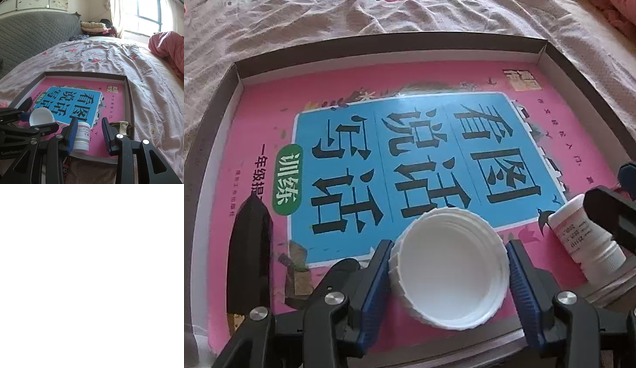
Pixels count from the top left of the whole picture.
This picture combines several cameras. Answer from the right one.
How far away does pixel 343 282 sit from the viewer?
0.320 feet

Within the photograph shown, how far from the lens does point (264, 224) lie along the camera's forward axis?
118mm

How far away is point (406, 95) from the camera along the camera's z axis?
0.640 ft

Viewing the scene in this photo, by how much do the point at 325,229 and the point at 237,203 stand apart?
65 mm

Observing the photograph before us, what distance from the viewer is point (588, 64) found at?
0.267m

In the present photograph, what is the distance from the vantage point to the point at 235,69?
179 mm

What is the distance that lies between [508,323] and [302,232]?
0.117m

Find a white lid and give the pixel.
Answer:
(450, 268)

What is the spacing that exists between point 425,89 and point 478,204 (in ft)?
0.343

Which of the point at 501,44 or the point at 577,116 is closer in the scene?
the point at 577,116

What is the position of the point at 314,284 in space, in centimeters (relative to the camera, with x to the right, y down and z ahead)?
(-4.9, 5.0, 12.1)

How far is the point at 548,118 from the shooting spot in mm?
192

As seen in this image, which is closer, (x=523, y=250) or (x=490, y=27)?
(x=523, y=250)

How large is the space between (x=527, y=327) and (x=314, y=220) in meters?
0.116

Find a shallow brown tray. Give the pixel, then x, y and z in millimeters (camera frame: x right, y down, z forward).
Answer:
(390, 41), at (-20, -119, 202)

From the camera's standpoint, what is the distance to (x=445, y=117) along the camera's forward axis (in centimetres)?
18.5

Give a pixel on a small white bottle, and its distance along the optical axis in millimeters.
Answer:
(586,239), 112 millimeters

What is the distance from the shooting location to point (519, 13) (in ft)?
1.087

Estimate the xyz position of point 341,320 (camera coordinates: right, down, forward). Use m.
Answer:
(-0.023, 0.043, 0.076)

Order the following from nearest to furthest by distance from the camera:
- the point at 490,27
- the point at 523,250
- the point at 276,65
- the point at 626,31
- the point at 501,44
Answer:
the point at 523,250 → the point at 276,65 → the point at 501,44 → the point at 490,27 → the point at 626,31
